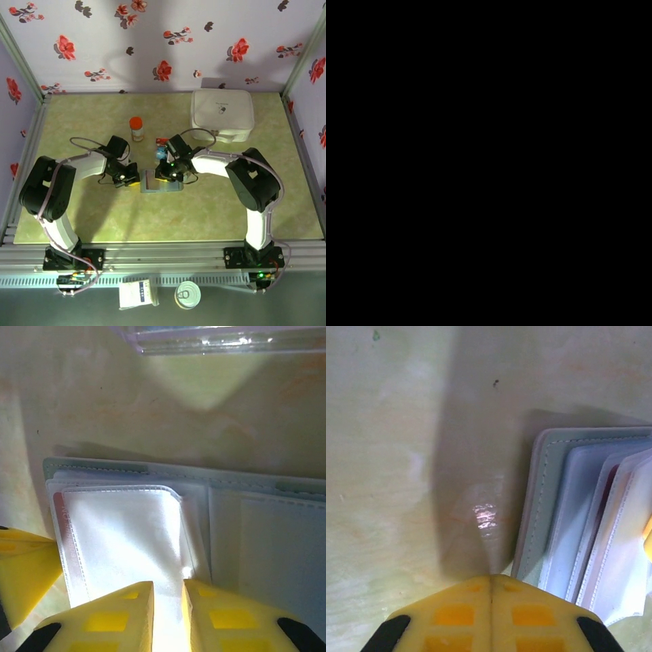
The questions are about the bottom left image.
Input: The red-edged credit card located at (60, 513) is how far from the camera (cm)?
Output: Approximately 11.5 cm.
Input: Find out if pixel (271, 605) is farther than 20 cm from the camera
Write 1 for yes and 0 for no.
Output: 0
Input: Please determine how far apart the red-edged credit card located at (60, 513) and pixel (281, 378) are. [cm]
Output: Approximately 9.7 cm.
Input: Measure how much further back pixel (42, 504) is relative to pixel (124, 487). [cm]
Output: Approximately 5.7 cm.
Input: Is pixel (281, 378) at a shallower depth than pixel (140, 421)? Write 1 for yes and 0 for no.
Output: 1
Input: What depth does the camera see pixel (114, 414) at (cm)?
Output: Approximately 9.7 cm.
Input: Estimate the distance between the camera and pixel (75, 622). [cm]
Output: Approximately 6.4 cm.
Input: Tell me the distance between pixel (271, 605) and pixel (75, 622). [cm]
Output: Approximately 5.7 cm.
